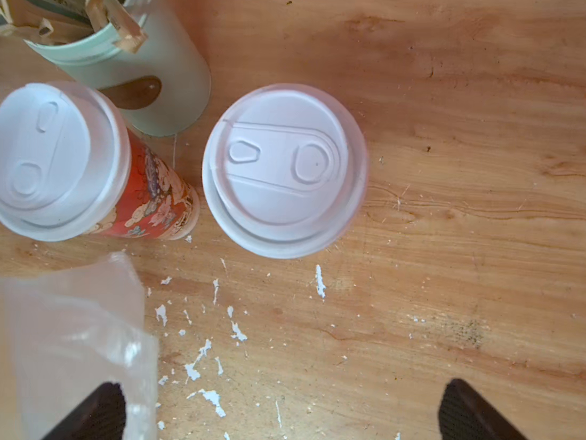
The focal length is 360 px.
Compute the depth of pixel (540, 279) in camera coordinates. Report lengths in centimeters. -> 33.0 centimeters
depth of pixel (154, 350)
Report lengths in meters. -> 0.357 meters
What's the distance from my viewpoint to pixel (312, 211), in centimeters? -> 17.6 centimeters
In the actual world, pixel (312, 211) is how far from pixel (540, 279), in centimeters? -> 26.7 centimeters
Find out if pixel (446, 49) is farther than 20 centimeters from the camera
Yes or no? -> yes
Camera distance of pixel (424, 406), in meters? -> 0.326 meters
